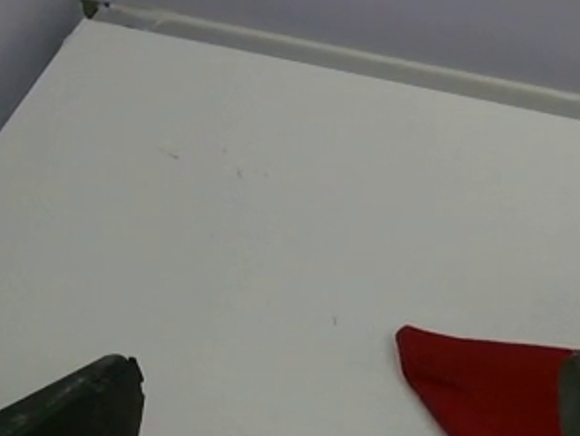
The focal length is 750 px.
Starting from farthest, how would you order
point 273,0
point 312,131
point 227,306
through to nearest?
1. point 273,0
2. point 312,131
3. point 227,306

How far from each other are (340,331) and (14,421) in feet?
1.232

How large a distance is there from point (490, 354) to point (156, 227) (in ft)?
0.794

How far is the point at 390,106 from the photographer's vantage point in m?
0.614

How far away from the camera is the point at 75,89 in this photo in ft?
2.057

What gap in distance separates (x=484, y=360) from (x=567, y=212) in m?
0.153

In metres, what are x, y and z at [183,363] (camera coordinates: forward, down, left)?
(0.462, 0.089, 0.064)

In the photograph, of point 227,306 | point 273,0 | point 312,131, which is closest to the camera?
point 227,306

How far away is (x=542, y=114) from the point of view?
61.0 cm

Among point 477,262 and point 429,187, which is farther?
point 429,187

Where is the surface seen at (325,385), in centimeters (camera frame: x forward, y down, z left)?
(45.0, 10.1, -2.2)

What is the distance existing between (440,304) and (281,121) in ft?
0.666

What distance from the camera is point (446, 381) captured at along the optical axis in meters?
0.446

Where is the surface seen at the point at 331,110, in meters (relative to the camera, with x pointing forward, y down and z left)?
(0.612, -0.085, -0.034)

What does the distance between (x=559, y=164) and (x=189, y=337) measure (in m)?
0.313

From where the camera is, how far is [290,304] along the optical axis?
49.0 centimetres

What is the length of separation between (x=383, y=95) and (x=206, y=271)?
22.2cm

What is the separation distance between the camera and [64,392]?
0.123m

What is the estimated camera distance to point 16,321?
0.483 metres

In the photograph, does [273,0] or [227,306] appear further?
[273,0]

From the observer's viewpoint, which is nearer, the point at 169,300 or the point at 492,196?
the point at 169,300

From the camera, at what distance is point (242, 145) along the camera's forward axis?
1.921ft

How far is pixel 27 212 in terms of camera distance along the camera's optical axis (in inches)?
21.33
